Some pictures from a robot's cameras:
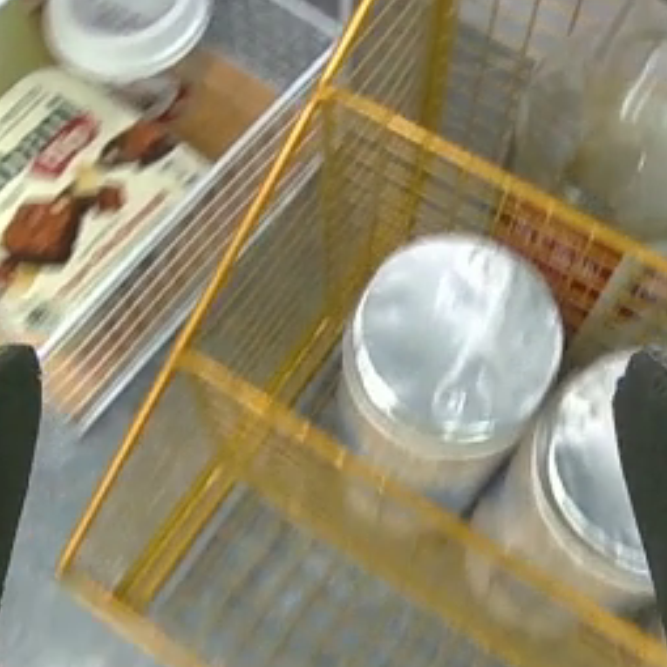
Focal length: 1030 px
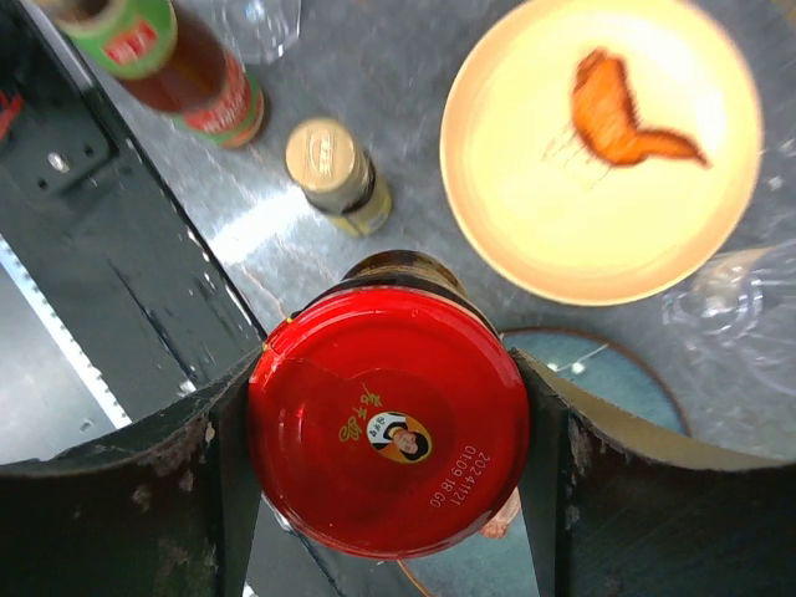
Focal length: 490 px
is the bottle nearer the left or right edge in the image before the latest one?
right
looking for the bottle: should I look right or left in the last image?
left
